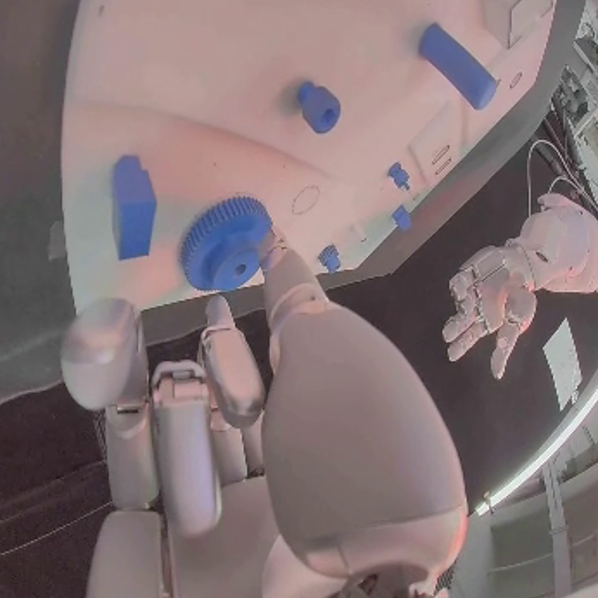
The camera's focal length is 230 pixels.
### The surface at (x=197, y=260) to the gear at (x=225, y=241), how far (cm)? Answer in JSON.
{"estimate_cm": 1.7}

### How much is the distance from the blue block at (x=133, y=204) to the surface at (x=343, y=189) (cm)? Answer in JSON.
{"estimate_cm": 15.6}

### Now find how far the surface at (x=139, y=158) is from the surface at (x=192, y=95). Give it in cm. Answer in JSON.
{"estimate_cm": 3.0}

### Which has the lower depth value, the gear at (x=225, y=241) or the surface at (x=192, y=95)? Answer in JSON.
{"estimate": "surface at (x=192, y=95)"}

